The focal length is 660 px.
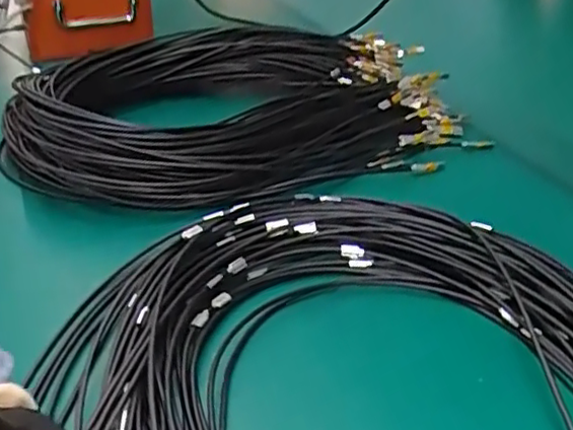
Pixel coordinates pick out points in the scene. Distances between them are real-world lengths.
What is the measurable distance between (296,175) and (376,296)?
161 mm

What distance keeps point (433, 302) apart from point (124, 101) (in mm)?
448

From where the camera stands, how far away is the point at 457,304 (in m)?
0.469

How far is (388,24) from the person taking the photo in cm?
141.4

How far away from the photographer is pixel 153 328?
405mm

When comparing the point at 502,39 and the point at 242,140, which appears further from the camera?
the point at 502,39

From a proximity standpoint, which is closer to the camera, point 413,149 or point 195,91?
point 413,149

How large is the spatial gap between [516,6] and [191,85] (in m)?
1.017

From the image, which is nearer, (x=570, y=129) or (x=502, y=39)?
(x=502, y=39)

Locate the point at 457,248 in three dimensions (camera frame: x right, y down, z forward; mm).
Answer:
(126, 25, 493)

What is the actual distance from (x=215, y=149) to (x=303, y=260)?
0.156 m

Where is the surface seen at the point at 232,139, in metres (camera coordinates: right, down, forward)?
(-0.050, -0.070, 0.610)

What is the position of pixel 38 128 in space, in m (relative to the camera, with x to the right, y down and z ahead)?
(-0.222, -0.078, 0.582)

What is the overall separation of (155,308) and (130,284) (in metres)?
0.037

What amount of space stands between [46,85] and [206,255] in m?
0.280

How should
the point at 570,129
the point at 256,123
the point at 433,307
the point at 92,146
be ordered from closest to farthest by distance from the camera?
the point at 433,307 → the point at 92,146 → the point at 256,123 → the point at 570,129

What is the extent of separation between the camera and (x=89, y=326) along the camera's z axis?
43.1cm

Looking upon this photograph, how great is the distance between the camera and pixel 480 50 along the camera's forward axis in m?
1.602

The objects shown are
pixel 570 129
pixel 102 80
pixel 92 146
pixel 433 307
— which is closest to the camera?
pixel 433 307

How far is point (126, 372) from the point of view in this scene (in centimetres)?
37.6

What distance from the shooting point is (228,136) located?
2.007 feet

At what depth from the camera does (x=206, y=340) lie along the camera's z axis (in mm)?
426

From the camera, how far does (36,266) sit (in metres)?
1.106
